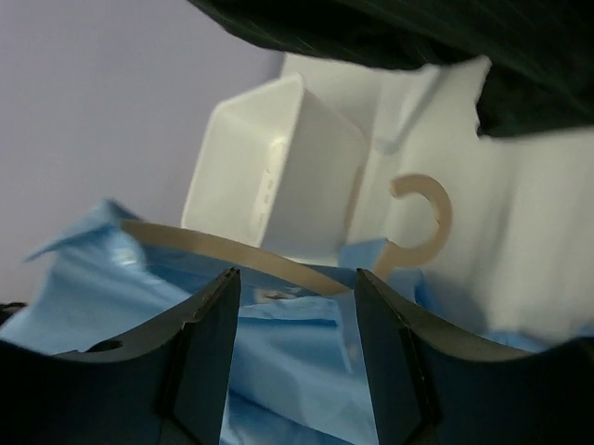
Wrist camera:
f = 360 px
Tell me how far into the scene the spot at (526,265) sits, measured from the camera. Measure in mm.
366 mm
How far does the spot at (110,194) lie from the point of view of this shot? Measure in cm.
77.2 cm
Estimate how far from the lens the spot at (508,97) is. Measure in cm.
39.0 cm
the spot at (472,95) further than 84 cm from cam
no
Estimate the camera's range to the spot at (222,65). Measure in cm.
88.1 cm
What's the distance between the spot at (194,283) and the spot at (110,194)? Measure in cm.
62.5 cm
